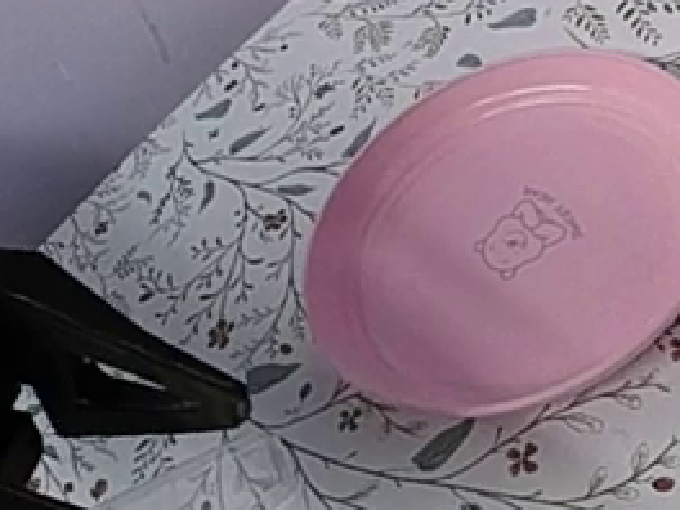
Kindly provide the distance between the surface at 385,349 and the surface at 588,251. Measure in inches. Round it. 4in
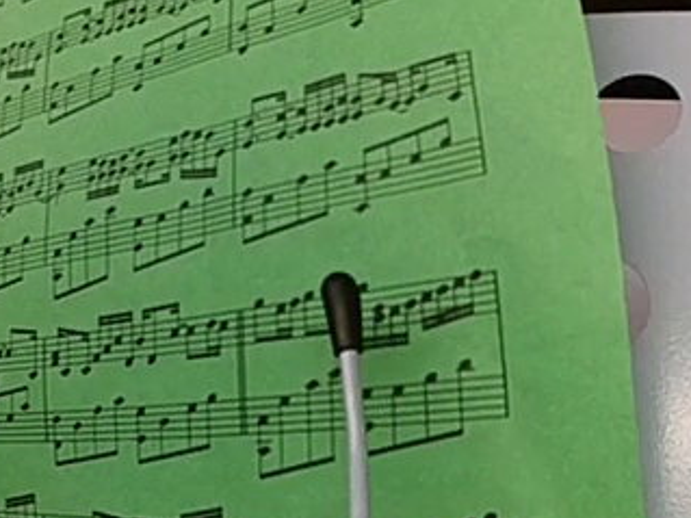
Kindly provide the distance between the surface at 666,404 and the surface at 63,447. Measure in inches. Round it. 5in
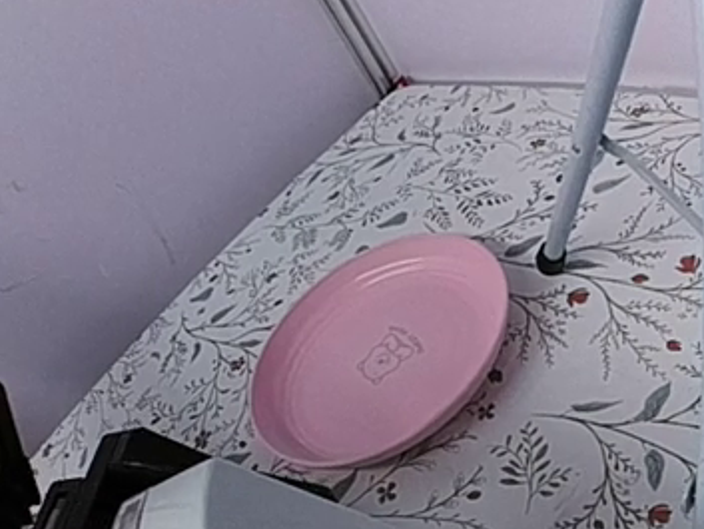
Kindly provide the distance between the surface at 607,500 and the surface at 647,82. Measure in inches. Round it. 16in
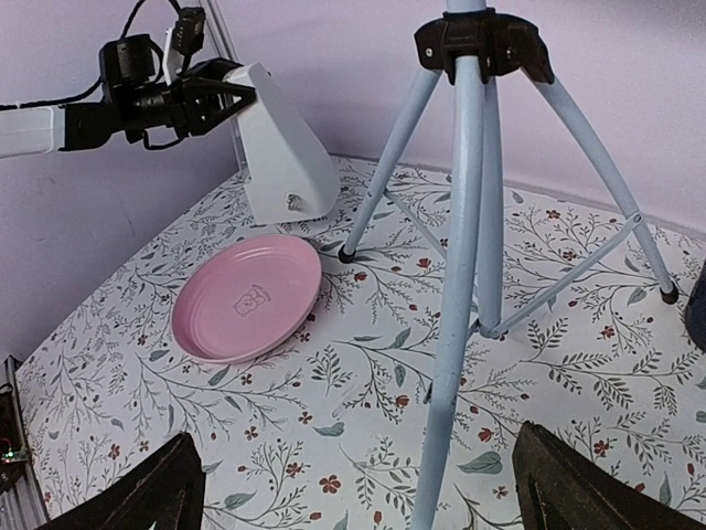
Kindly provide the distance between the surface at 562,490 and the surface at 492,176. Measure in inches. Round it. 7in
